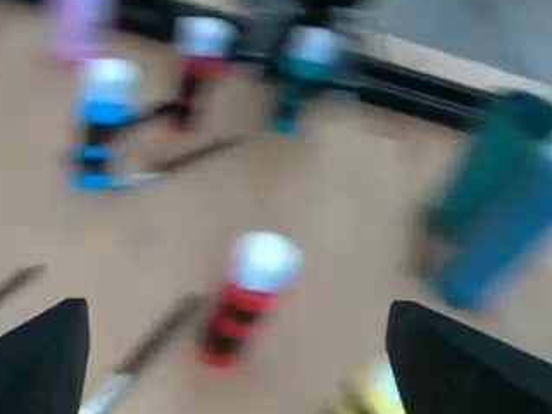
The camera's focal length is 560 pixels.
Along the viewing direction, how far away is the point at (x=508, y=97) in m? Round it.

About 0.49 m

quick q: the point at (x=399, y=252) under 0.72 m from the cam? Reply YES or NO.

YES

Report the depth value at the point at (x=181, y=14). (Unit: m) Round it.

About 0.59 m

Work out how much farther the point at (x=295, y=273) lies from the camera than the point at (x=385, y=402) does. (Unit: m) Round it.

About 0.14 m

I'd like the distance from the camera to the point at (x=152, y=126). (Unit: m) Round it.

About 0.50 m

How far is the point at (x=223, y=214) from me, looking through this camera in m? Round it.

About 0.45 m

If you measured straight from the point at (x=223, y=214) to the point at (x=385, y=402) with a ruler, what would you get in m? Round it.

About 0.21 m

